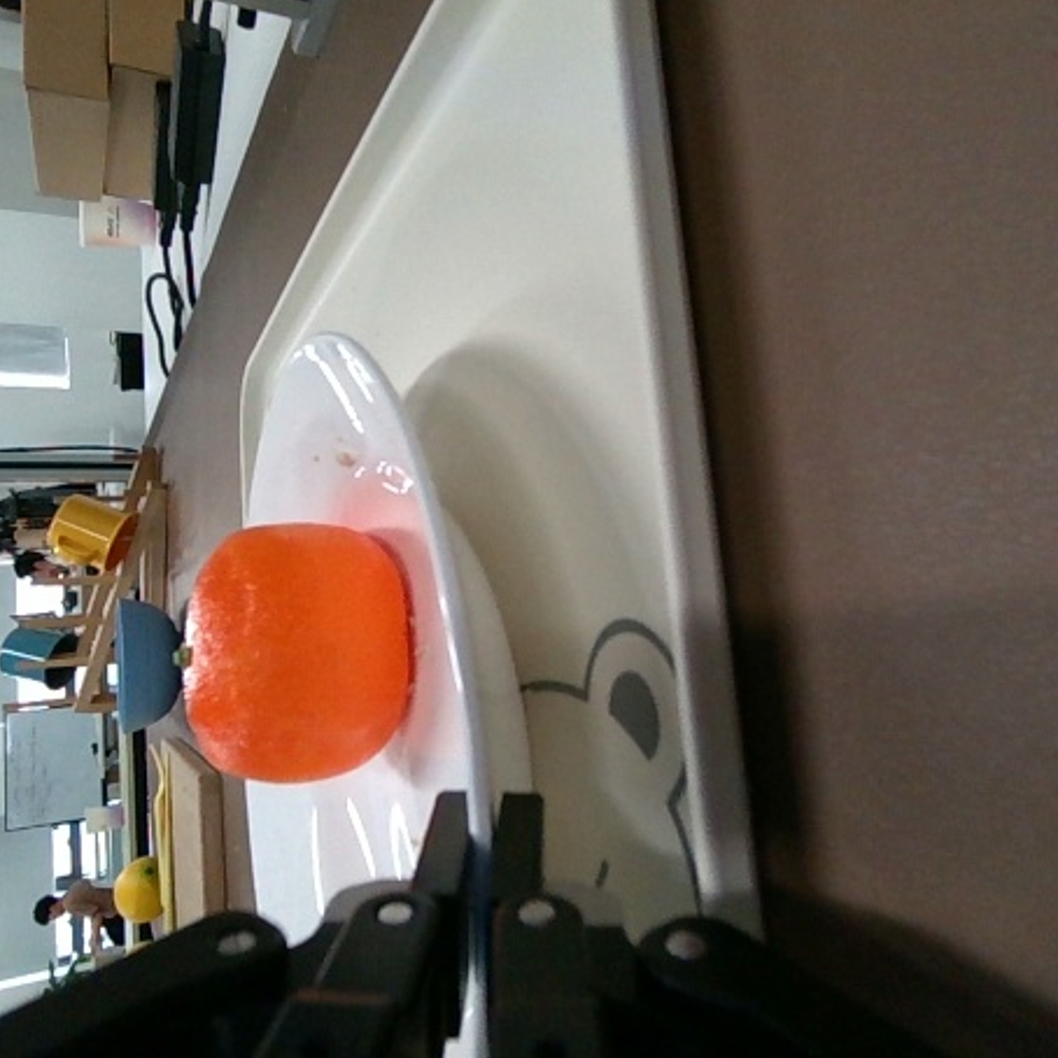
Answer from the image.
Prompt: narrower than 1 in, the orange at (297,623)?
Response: No

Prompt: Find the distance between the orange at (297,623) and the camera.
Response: 21.6 cm

